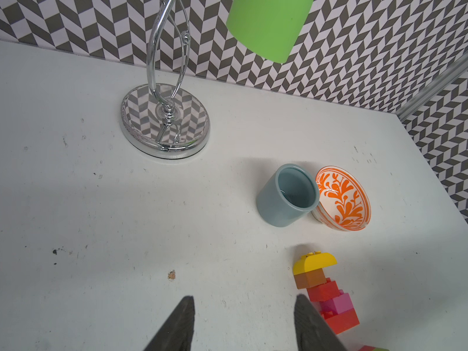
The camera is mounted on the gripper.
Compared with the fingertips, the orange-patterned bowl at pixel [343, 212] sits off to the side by 8 in to the right.
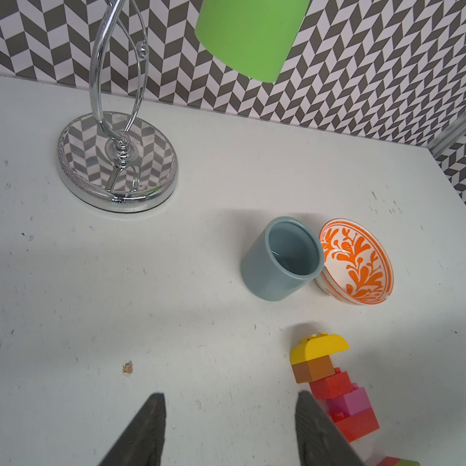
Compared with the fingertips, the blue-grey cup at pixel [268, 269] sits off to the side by 2 in to the right.
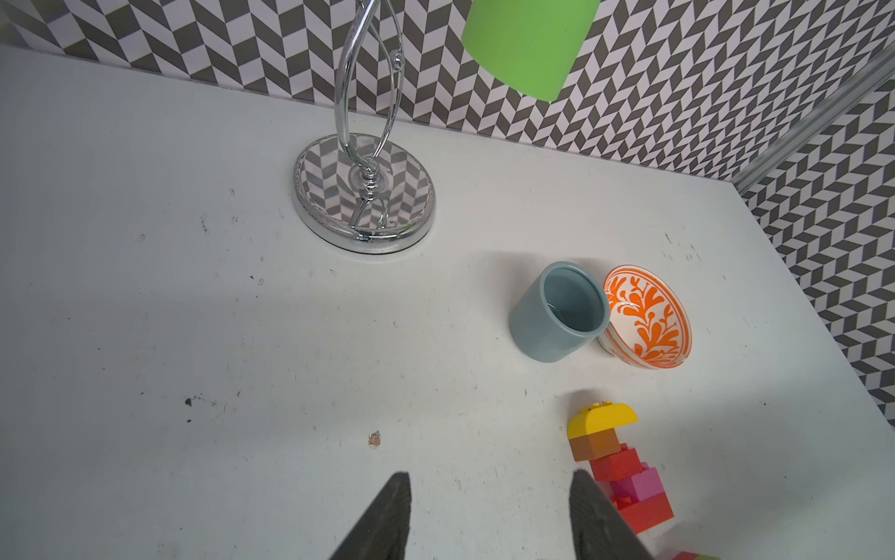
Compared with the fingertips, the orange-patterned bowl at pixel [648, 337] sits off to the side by 8 in to the right.
